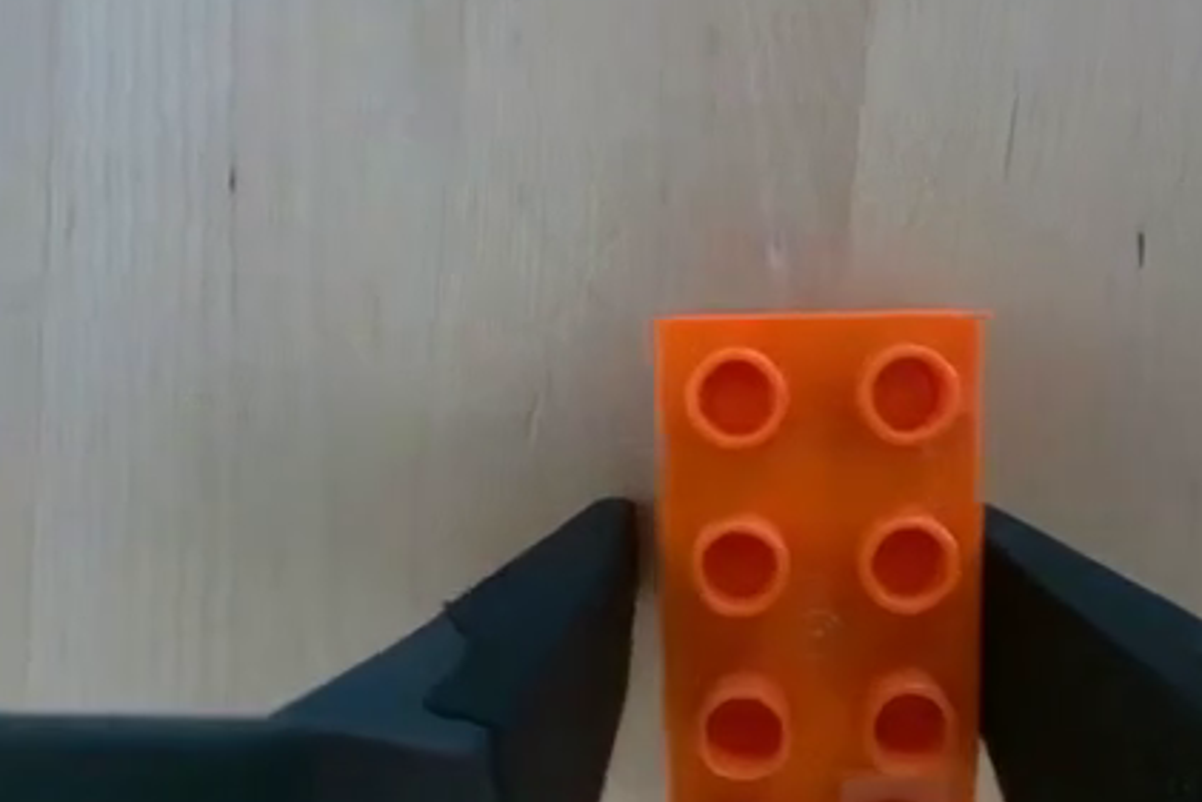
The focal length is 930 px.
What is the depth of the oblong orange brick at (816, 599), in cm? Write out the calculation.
True size ≈ 2.9 cm
Edges: (663, 599), (977, 599)
Size in the image = 977 - 663 = 314 px
Depth = focal length * true size / size in the image = 930 * 2.9 / 314 = 8.6 cm
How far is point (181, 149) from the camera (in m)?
0.105
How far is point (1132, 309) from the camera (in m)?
0.104
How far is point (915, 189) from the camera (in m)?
0.103
